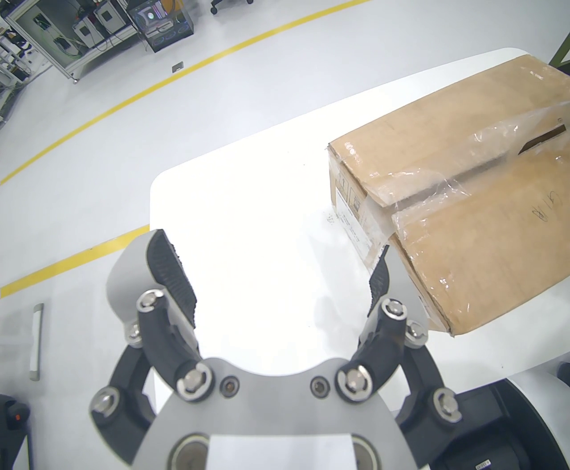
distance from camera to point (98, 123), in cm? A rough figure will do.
185
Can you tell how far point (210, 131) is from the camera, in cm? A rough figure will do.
146
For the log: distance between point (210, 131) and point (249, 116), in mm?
289
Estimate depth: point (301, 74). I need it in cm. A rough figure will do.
144
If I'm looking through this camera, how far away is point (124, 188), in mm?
1470
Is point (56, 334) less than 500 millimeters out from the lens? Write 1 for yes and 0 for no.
0
